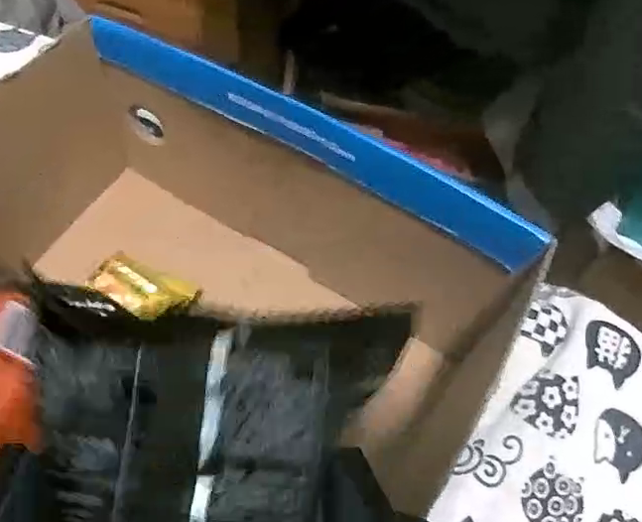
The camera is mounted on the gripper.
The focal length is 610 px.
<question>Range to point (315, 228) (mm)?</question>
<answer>287 mm</answer>
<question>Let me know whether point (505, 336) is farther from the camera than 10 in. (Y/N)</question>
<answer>N</answer>
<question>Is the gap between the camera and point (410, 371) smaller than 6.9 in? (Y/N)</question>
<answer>N</answer>
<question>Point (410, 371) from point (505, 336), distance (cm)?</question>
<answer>10.0 cm</answer>
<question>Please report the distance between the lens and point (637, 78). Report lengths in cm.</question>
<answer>34.8 cm</answer>
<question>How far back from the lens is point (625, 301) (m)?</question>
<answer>0.473 m</answer>
